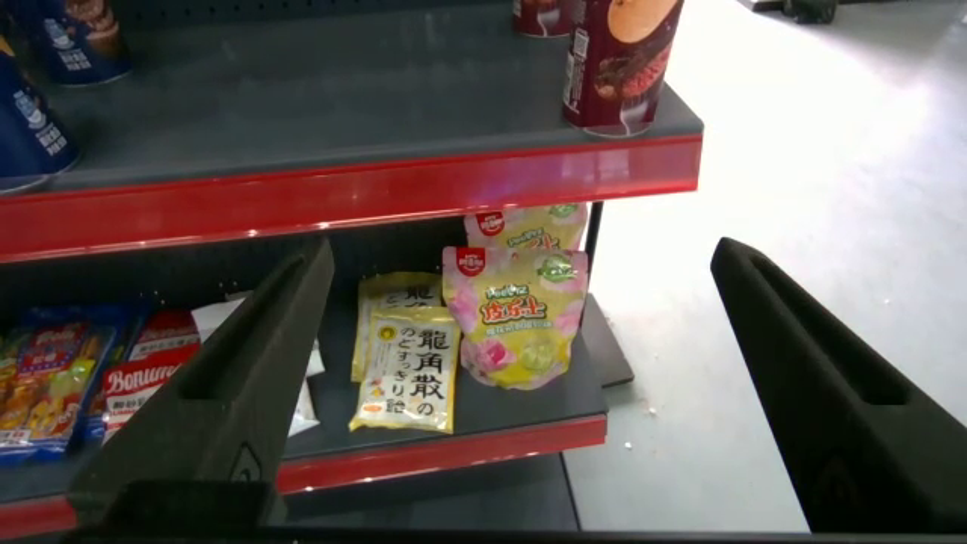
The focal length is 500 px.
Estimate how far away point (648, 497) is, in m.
1.089
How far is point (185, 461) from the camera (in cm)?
6.7
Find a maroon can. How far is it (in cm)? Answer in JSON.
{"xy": [623, 35], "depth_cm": 28.7}
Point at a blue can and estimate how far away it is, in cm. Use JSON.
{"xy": [38, 150], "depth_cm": 29.7}
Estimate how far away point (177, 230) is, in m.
0.311
